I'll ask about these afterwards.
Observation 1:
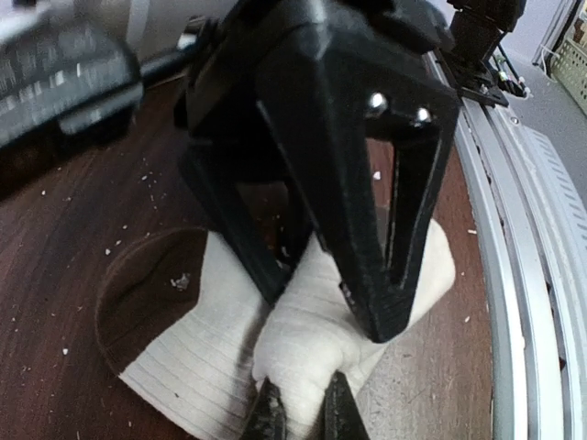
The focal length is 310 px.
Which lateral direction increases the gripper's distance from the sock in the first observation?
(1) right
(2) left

(1) right

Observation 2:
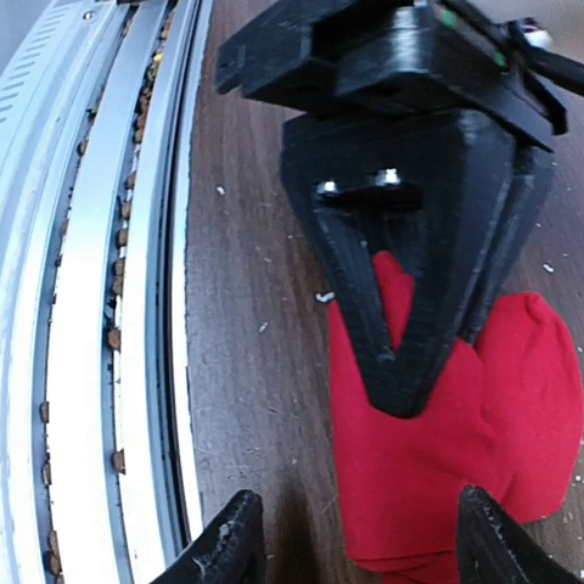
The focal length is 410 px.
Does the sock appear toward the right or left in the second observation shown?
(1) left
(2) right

(2) right

